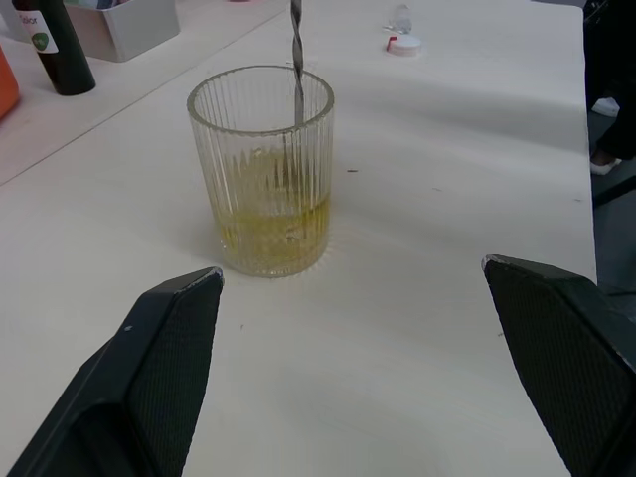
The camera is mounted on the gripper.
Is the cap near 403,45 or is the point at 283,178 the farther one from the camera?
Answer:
the cap near 403,45
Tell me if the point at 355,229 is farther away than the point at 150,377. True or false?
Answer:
true
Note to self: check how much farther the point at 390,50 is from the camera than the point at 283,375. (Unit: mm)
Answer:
264 millimeters
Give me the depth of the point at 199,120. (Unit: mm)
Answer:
170 millimeters
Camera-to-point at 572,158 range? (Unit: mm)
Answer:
305 millimeters
